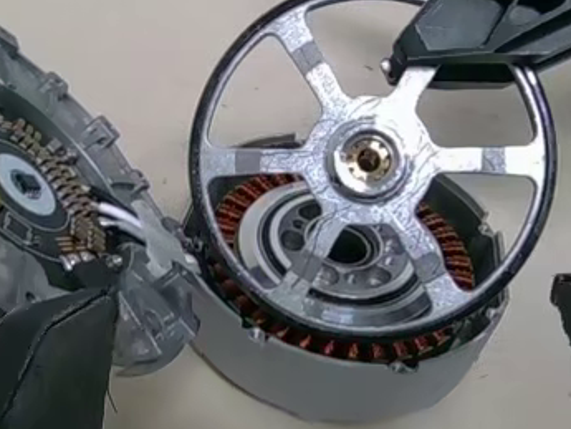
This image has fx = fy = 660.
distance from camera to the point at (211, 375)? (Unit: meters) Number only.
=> 0.156
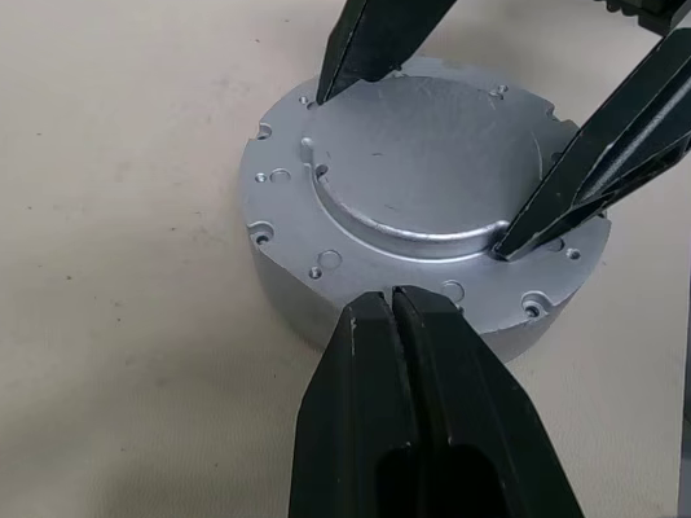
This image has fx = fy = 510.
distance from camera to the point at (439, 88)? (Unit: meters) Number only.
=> 0.144
